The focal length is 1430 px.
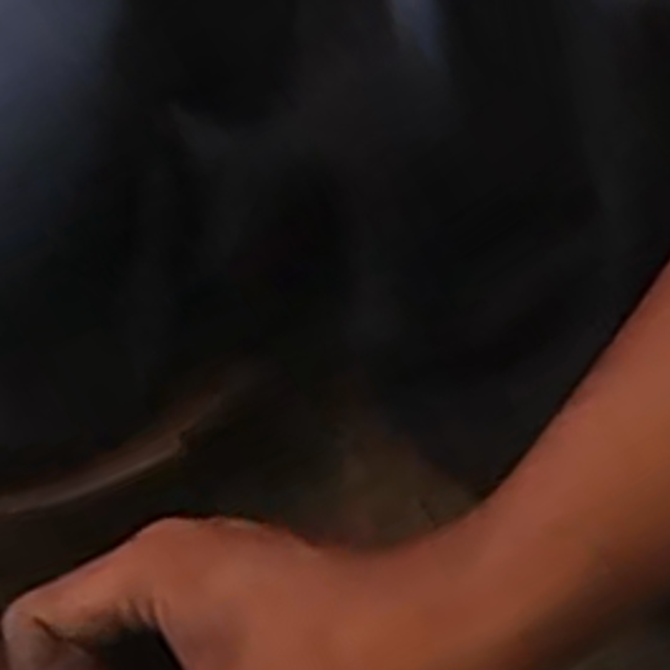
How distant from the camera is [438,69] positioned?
0.408 meters

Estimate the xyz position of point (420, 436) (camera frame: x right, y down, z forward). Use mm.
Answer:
(28, 34, 476)

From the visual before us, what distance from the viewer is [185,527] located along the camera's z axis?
383mm

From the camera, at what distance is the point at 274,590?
0.363 metres

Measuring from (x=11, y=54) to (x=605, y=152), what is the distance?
17.7 centimetres

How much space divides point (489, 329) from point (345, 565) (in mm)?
109

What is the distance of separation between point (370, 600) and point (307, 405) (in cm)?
16.3

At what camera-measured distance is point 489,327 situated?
44.5 cm

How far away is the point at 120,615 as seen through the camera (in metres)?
0.377

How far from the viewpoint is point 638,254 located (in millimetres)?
431

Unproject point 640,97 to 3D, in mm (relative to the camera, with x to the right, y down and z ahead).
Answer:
(85, -66, 411)

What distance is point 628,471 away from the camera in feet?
1.184

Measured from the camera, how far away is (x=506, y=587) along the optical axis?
35.7 cm

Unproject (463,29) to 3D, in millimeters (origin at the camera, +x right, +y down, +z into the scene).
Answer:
(35, -84, 407)

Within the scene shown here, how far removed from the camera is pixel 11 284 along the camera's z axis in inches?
17.55
